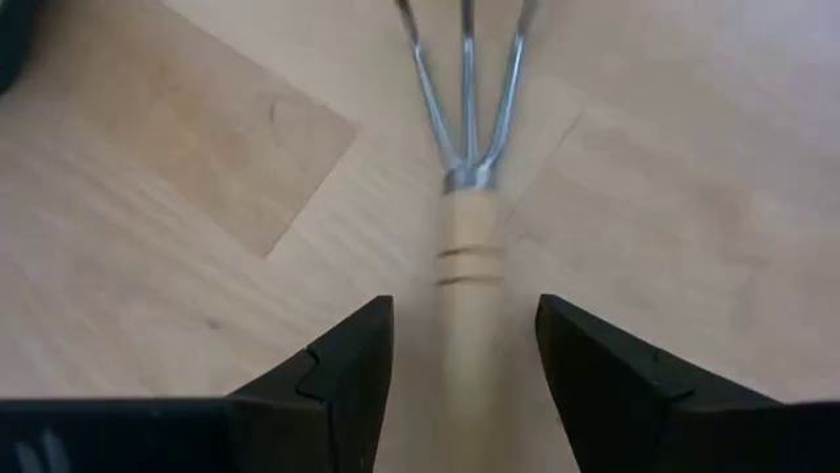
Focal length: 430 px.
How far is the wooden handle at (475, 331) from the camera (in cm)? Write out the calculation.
Actual span ≈ 1.4 cm
Endpoints: (445, 331), (498, 331)
Apparent span = 498 - 445 = 53 px
Depth = focal length · actual span / apparent span = 430 · 1.4 / 53 = 11.4 cm
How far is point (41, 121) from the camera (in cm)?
15.0
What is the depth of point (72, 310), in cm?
13.1
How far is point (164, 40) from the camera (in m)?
0.155
